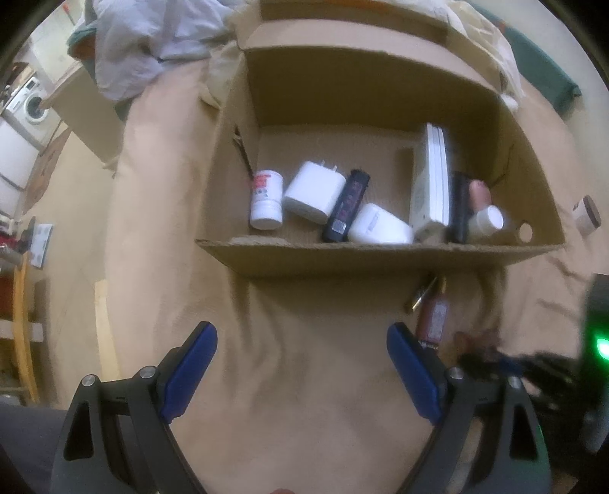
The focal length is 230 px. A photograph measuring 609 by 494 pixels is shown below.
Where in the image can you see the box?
(381, 258)

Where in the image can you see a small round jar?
(588, 215)

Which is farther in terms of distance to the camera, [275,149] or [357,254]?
[275,149]

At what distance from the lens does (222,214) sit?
4.90 inches

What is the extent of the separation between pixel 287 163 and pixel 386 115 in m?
0.125

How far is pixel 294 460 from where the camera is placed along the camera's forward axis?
0.144m

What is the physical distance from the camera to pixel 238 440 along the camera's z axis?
148mm

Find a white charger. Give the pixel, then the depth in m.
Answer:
(318, 190), 0.185 m

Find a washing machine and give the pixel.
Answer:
[29, 106]

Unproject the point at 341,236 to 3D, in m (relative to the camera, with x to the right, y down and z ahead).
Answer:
(0.033, -0.018, 0.191)

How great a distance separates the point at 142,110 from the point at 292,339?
40.4 cm

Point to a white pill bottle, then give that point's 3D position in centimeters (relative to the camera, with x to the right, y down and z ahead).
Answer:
[267,200], at (-2.8, -4.7, 18.2)

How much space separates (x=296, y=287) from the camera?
18.6 cm

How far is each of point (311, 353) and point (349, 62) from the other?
250 mm

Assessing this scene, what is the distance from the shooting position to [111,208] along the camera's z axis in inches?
8.34

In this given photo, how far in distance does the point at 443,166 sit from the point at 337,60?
5.31 inches

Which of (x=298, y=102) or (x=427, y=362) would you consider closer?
(x=427, y=362)

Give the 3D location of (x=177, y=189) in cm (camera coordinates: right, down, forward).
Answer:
(-13.0, -7.2, 21.3)

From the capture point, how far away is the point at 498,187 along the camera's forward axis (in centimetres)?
18.9

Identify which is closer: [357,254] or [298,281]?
[357,254]

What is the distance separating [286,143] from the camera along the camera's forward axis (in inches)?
8.88

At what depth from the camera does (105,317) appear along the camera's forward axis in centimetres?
17.6
